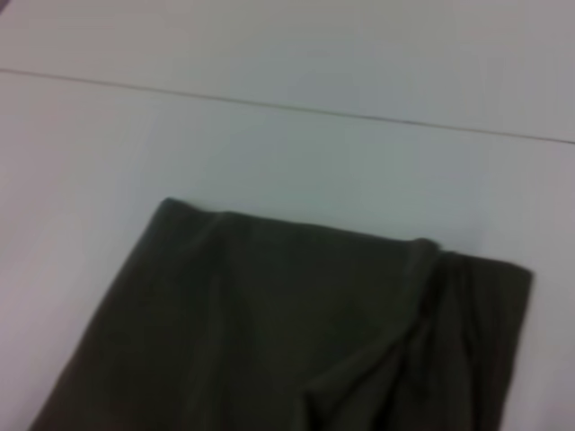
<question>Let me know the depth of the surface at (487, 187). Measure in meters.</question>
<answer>0.351</answer>
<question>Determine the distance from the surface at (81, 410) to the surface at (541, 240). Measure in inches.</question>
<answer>12.2</answer>
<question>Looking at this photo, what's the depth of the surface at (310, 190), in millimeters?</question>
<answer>401</answer>
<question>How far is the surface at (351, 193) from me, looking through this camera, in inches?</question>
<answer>15.2</answer>
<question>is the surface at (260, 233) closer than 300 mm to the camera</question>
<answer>no</answer>
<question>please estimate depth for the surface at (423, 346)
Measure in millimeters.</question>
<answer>307</answer>
